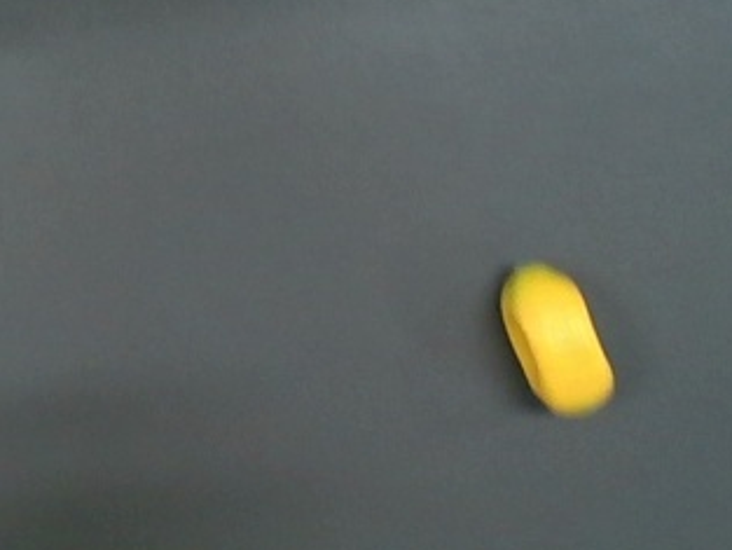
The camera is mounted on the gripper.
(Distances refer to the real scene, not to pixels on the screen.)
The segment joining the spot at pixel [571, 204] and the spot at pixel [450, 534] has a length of 20.7cm.
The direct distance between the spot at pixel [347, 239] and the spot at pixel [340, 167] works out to 4.1cm.
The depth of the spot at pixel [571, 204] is 53.1cm.
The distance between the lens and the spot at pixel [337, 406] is 53.3cm.
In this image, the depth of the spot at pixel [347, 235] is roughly 52.0cm.
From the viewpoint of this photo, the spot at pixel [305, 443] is 53.5cm away.
